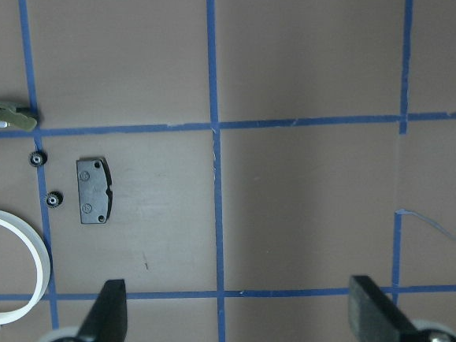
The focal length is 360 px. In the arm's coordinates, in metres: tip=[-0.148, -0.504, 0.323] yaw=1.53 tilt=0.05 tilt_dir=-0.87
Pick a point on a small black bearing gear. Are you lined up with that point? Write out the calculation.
Small black bearing gear: pixel (54, 198)
Spot straight below the gripper: (225, 162)
Offset right in the picture ≈ -0.230 m
Offset up in the picture ≈ -0.047 m
Picture right, in the arm's axes = (cos(yaw), sin(yaw)) = (cos(1.53), sin(1.53)) = (0.041, 0.999)
Picture up, in the arm's axes = (-sin(yaw), cos(yaw)) = (-0.999, 0.041)
Move = offset right × picture right + offset up × picture up = -0.230 × (0.041, 0.999) + (-0.047) × (-0.999, 0.041) = (0.038, -0.232) m
Goal = tip + move = (-0.148, -0.504) + (0.038, -0.232) = (-0.110, -0.736) m
Length of the move = √(0.038² + (-0.232)²) = 0.235 m
Lined up (within 0.02 m)? 0.235 ≥ 0.02, so no
